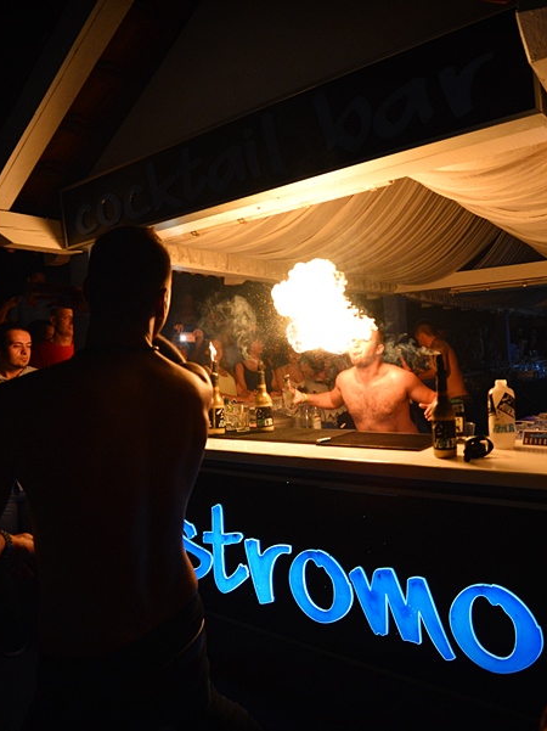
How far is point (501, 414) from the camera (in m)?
1.824
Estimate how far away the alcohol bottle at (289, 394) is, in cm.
255.0
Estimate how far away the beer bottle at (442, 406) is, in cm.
178.0
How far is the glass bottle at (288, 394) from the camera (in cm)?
255.0
